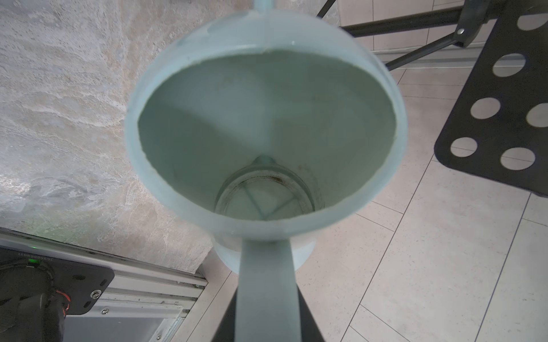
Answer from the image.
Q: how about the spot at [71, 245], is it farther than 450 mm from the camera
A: no
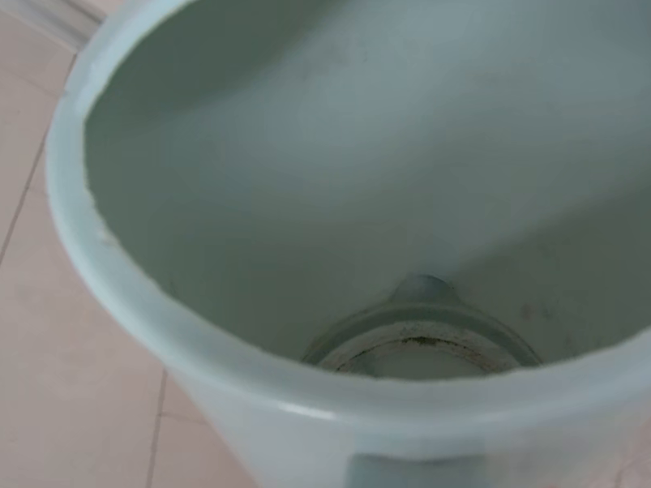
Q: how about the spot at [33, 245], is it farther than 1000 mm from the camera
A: no
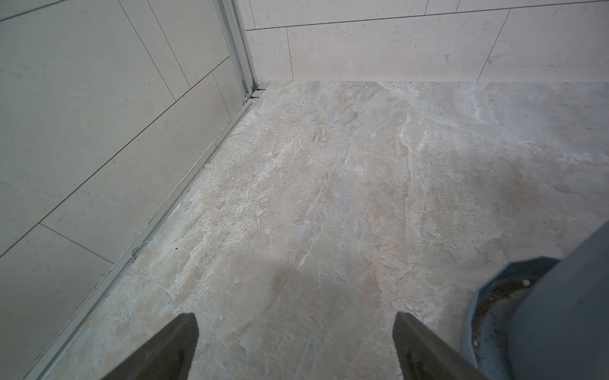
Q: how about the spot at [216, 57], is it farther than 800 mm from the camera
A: no
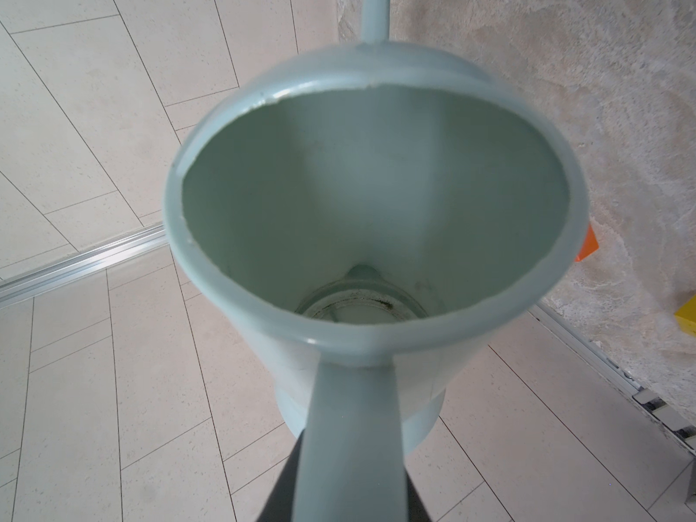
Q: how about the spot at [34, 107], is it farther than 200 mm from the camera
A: yes
